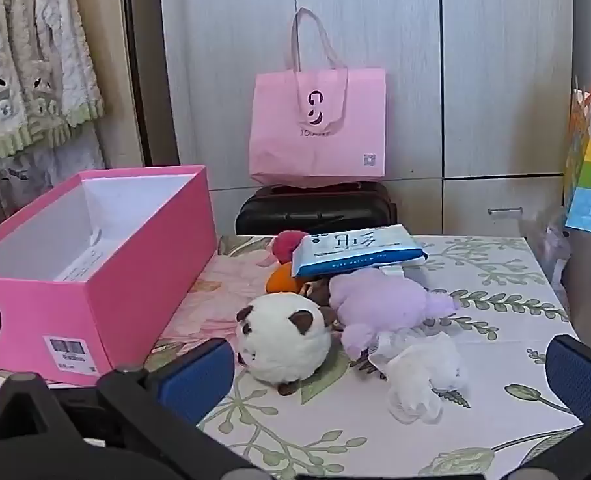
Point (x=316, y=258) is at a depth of 0.455 m.
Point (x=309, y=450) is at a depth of 0.323 m.
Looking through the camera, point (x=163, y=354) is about 0.439 m away.
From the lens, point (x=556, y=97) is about 1.074 m away.
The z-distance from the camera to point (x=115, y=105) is 1.361 m.
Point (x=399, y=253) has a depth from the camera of 0.449 m.
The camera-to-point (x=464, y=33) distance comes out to 1.047 m.
